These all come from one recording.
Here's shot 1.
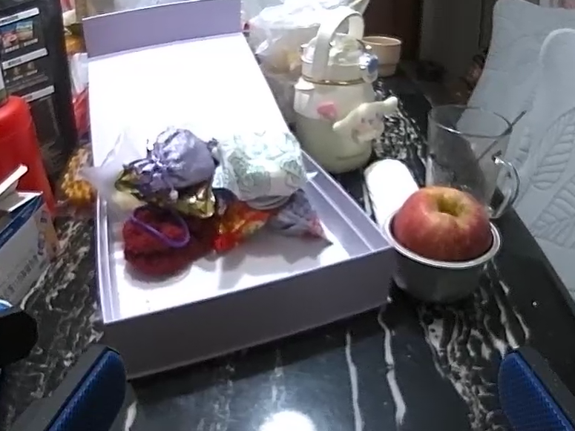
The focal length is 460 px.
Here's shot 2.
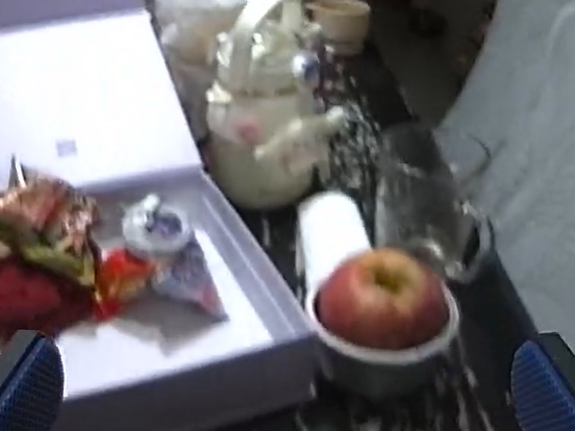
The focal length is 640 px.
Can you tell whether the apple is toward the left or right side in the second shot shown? right
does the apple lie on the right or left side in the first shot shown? right
